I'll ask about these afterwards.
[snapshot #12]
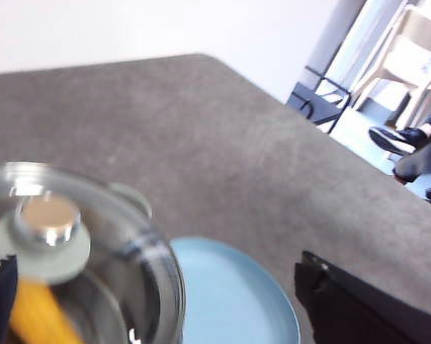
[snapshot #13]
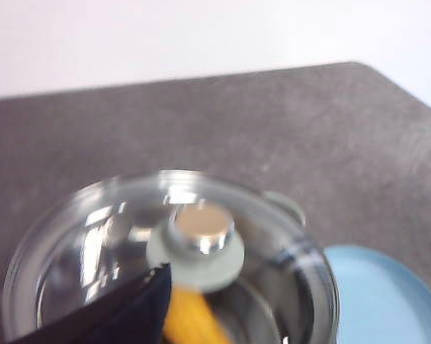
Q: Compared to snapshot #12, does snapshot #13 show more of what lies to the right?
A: No.
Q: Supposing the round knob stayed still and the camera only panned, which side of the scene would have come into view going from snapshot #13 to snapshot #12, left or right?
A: Right.
